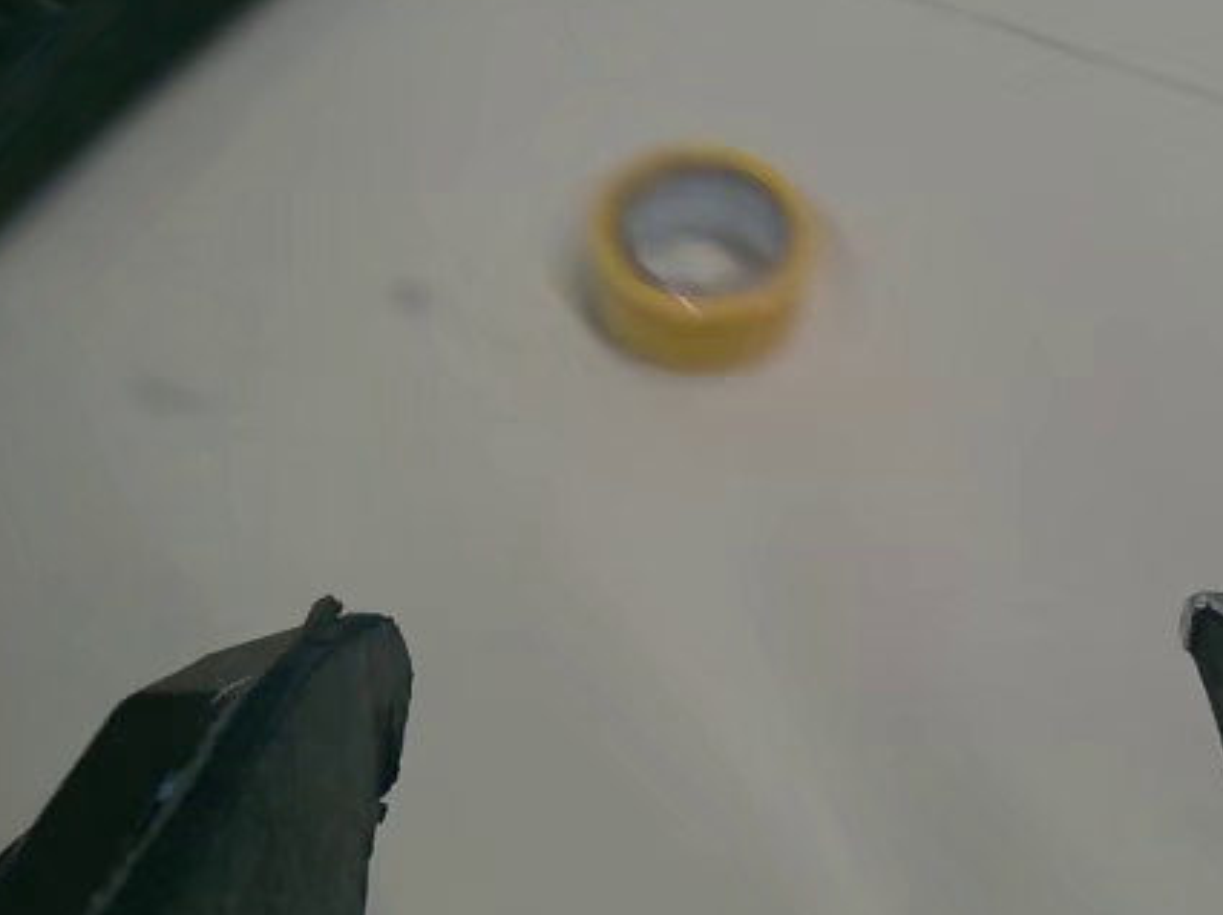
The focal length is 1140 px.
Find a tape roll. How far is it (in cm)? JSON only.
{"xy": [703, 234], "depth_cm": 24.6}
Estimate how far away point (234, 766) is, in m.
0.066
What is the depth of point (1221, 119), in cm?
28.3
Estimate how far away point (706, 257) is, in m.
0.244
